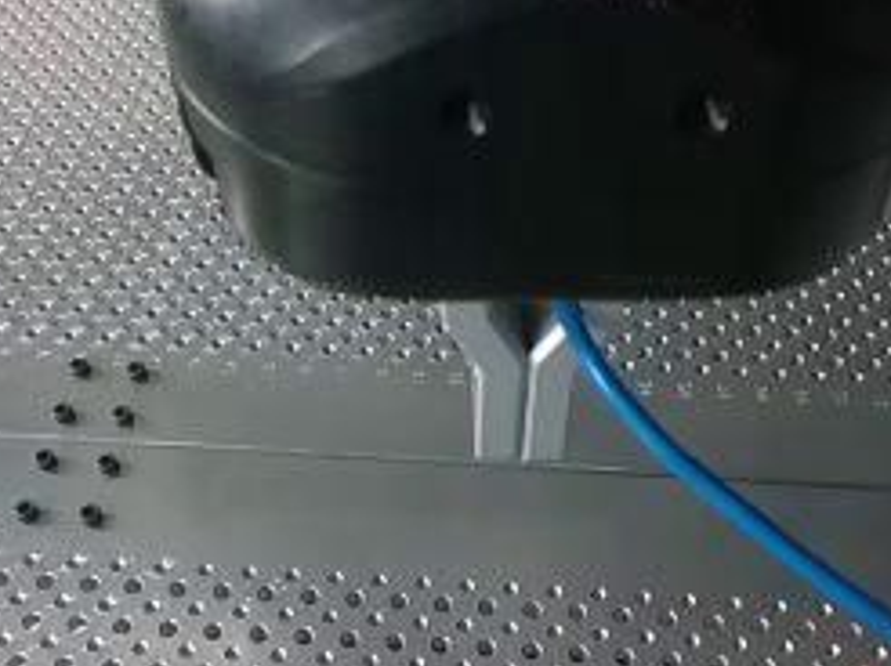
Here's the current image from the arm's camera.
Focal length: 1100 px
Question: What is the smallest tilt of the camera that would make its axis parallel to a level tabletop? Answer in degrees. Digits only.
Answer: 47

